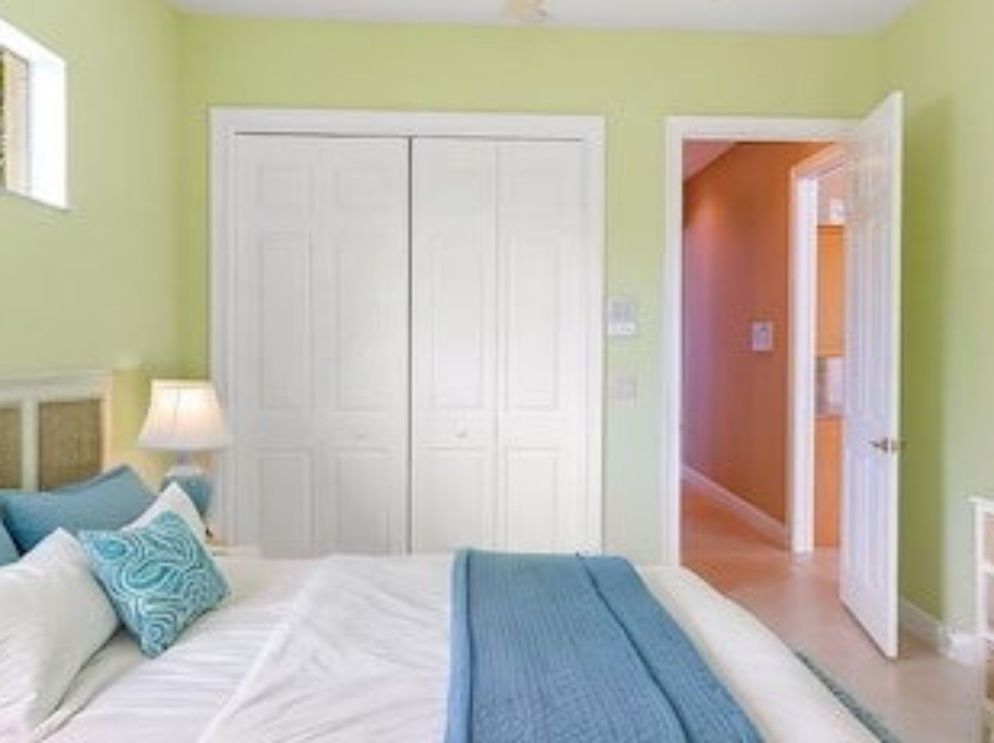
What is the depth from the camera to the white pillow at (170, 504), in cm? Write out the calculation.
Edges: (133, 522), (209, 542)
True span parallel to the image plane ~ 24.4 cm
Span in the image = sqrt((209 - 133)**2 + (542 - 522)**2) = 79 px
Focal length ~ 910 px
Distance = focal length * true span / span in the image = 910 * 24.4 / 79 = 281.1 cm
